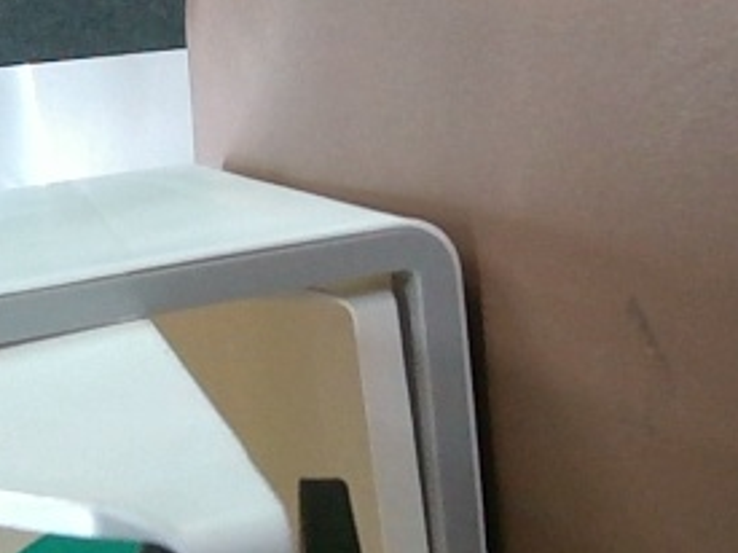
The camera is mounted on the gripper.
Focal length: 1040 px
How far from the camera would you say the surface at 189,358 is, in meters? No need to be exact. 0.29 meters
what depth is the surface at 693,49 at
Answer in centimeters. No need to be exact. 17 centimeters
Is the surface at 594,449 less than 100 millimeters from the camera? no
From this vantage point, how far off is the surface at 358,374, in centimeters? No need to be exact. 28 centimeters
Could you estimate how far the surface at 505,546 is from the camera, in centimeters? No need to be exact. 28 centimeters
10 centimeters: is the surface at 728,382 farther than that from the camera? yes
